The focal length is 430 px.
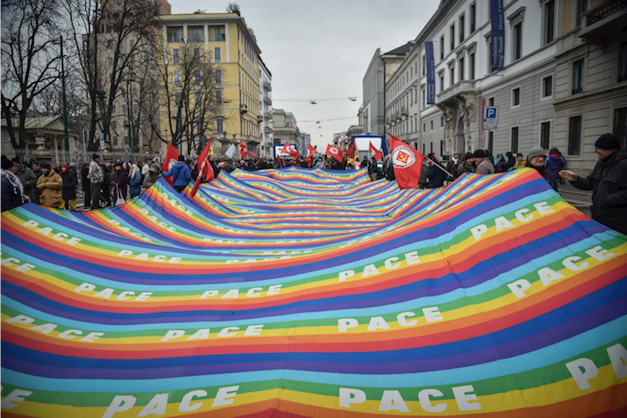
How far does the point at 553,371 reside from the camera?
280 centimetres

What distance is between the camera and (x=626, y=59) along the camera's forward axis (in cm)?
1805

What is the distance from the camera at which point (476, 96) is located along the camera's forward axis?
1487 inches

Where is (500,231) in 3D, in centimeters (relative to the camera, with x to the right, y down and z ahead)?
(178, 21, 410)

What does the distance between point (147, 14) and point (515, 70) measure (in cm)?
2513

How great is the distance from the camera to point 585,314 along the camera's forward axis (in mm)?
3043

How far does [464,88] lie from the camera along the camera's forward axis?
38062mm

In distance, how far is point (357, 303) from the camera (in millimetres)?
3811

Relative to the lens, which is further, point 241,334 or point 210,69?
point 210,69

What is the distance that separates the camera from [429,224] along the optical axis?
466 centimetres

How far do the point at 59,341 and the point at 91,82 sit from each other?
28.0m

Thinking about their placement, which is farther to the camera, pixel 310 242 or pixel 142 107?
pixel 142 107

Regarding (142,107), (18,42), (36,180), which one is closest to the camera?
(18,42)

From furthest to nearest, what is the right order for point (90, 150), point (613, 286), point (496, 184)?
point (90, 150), point (496, 184), point (613, 286)

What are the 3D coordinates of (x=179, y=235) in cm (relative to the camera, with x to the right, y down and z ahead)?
(-216, 43, 695)

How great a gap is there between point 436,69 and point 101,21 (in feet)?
116

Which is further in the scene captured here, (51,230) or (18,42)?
(18,42)

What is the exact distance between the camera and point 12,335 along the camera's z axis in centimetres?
338

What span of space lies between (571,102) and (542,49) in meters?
4.05

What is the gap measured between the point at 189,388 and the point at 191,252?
255 cm

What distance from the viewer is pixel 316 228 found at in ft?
25.6

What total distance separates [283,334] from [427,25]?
54.3 m

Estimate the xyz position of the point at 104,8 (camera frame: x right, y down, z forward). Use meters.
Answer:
(-12.78, -12.29, 26.42)
